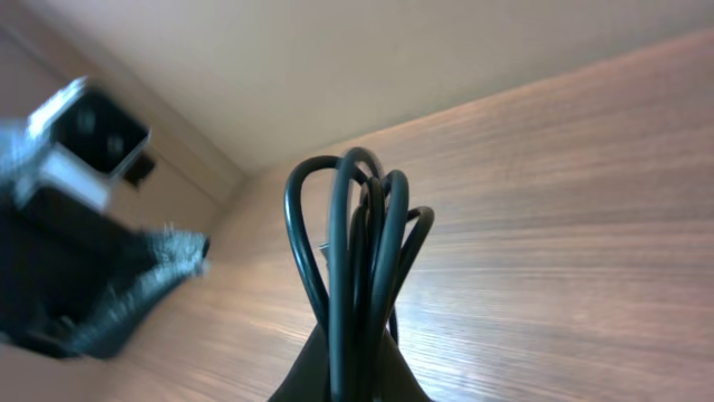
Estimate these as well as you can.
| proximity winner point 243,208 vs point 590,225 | point 590,225 |
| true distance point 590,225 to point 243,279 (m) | 0.505 |
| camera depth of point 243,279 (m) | 0.609 |
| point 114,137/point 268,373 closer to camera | point 114,137 |
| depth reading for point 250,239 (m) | 0.690 |
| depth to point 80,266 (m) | 0.180 |
